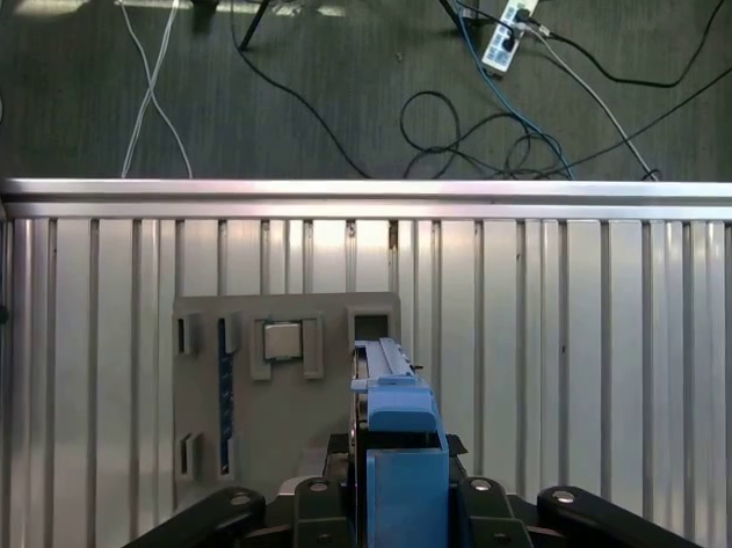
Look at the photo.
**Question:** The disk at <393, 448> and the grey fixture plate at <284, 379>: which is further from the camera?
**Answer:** the grey fixture plate

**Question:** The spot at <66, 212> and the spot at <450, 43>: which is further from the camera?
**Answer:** the spot at <450, 43>

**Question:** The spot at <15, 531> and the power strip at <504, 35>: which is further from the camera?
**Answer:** the power strip at <504, 35>

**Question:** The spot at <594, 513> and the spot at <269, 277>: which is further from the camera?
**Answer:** the spot at <269, 277>

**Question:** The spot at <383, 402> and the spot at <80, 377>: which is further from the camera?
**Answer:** the spot at <80, 377>

